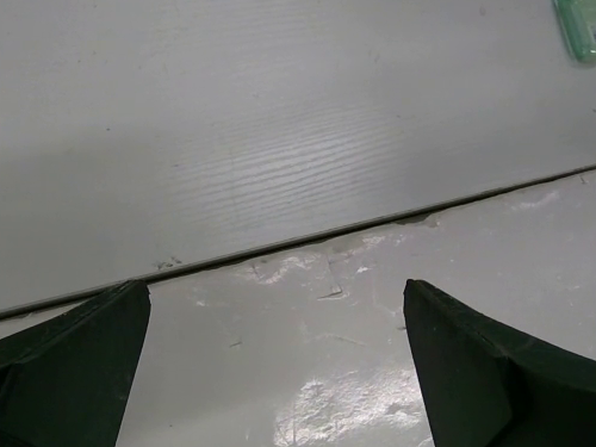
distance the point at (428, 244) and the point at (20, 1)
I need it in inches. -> about 10 inches
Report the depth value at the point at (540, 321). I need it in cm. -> about 27 centimetres
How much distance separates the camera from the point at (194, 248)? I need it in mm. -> about 240 millimetres
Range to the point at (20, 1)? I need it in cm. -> about 25 centimetres
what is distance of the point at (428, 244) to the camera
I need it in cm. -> about 26 centimetres
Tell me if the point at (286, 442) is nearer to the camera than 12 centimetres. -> no
